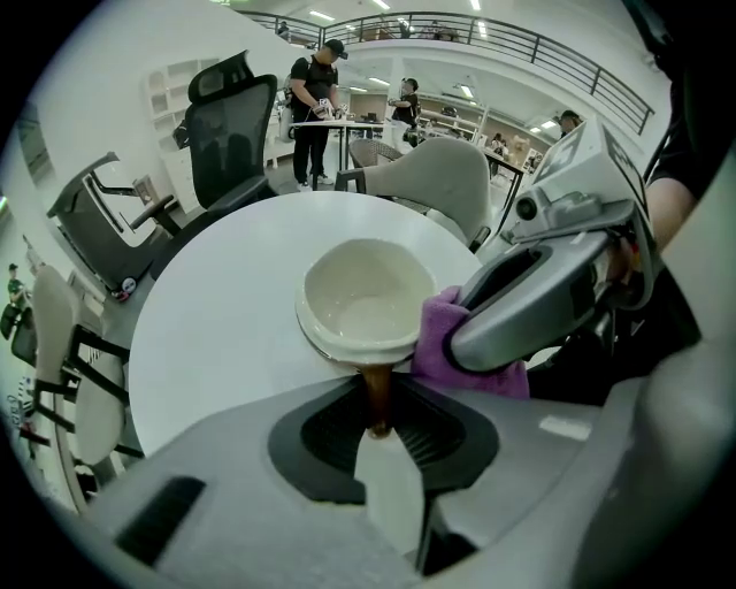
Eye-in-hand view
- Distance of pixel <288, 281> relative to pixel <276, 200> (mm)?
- 188 mm
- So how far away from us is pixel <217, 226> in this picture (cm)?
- 24 cm
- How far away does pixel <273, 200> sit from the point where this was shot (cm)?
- 28 cm
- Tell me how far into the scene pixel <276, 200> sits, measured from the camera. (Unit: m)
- 0.28 m
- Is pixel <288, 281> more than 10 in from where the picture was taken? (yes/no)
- no
